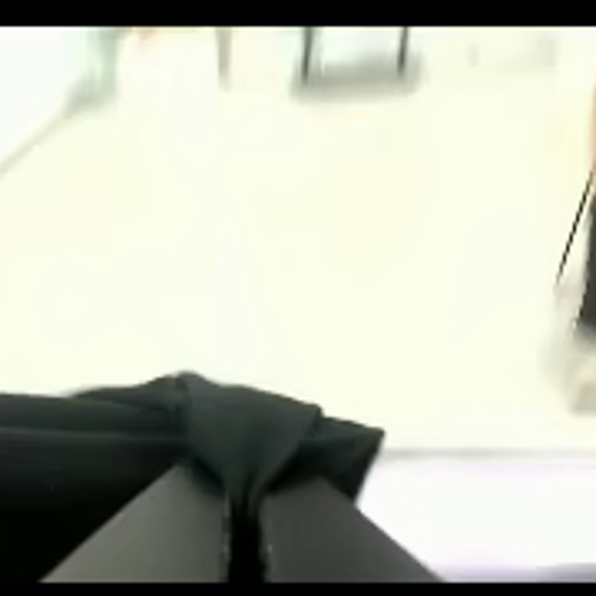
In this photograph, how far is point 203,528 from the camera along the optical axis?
11.3cm

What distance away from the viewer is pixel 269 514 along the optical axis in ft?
0.399

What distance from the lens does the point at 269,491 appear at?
0.130 meters

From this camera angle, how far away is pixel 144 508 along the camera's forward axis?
0.118m

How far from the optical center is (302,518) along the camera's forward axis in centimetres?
11.7

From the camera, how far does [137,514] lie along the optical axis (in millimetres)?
115

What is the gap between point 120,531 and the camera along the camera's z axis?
0.108 m

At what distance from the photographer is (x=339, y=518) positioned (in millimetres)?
117
